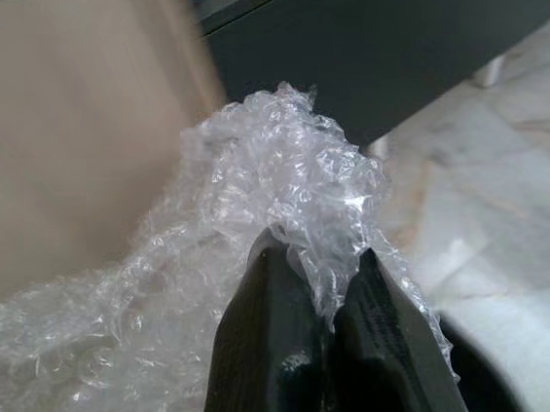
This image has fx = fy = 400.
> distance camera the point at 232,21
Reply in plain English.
The range from the camera to the point at 232,21 is 0.396 m.
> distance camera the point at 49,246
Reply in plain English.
The range from the camera to the point at 49,246 is 0.230 m.
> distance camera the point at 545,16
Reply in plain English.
The range from the camera to the point at 545,16 is 0.843 m.
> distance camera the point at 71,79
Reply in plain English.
The range from the camera to the point at 71,79 is 0.194 m.
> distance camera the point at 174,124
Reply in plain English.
The range from the camera to the point at 174,124 is 0.245 m.
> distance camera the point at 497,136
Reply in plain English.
The range from the camera to the point at 497,136 is 0.946 m.
